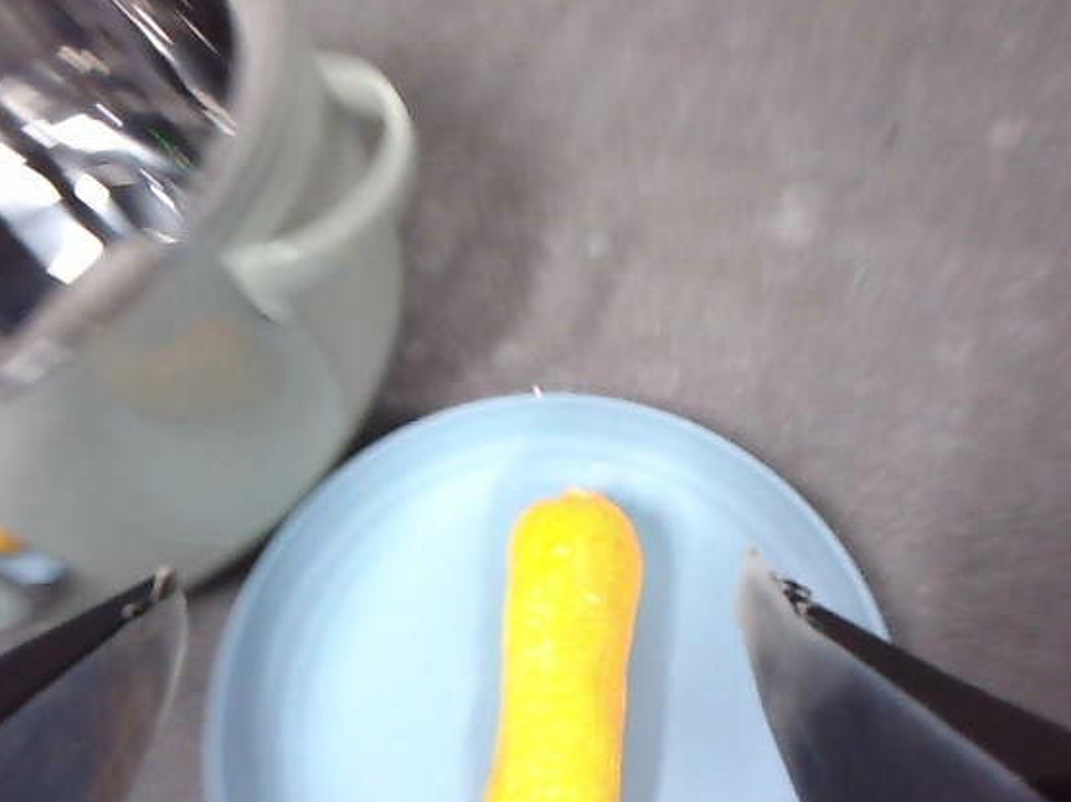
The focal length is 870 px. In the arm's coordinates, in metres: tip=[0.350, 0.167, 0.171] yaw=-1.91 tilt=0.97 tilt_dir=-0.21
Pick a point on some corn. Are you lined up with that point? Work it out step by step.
Corn: pixel (567, 671)
Going straight down, the gripper lands at: (540, 771)
Error right in the image ≈ 0.009 m
Error up in the image ≈ 0.025 m
Image right, in the arm's axes = (cos(yaw), sin(yaw)) = (cos(-1.91), sin(-1.91)) = (-0.333, -0.943)
Image up, in the arm's axes = (-sin(yaw), cos(yaw)) = (0.943, -0.333)
Move = error right × image right + error up × image up = 0.009 × (-0.333, -0.943) + 0.025 × (0.943, -0.333) = (0.021, -0.017) m
Goal = tip + move = (0.350, 0.167) + (0.021, -0.017) = (0.371, 0.150) m
Distance to move = √(0.021² + (-0.017)²) = 0.027 m
Lined up (within 0.02 m)? 0.027 ≥ 0.02, so no
